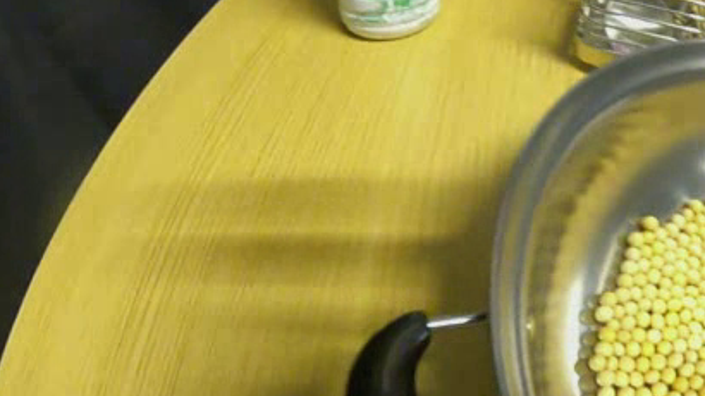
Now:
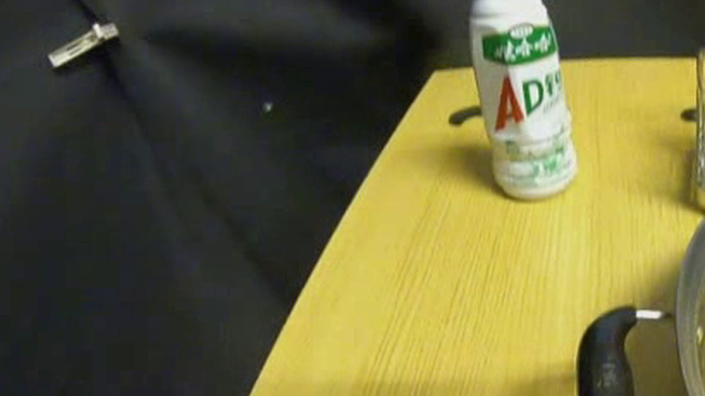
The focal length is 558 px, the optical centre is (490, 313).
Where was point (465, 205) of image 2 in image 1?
[301, 43]
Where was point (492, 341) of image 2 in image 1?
[299, 204]
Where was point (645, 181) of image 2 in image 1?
[518, 28]
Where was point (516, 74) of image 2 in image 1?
out of view
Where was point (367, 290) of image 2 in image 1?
[171, 145]
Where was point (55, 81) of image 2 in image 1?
out of view
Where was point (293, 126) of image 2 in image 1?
out of view
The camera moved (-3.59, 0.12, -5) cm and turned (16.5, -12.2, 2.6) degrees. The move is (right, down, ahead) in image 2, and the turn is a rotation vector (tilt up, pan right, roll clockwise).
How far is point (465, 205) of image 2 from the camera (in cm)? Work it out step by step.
In image 1: (301, 43)
Lens distortion: too large to triangulate
Depth ≈ 40.8 cm
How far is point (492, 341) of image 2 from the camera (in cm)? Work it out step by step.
In image 1: (299, 204)
Lens distortion: too large to triangulate
Depth ≈ 31.1 cm
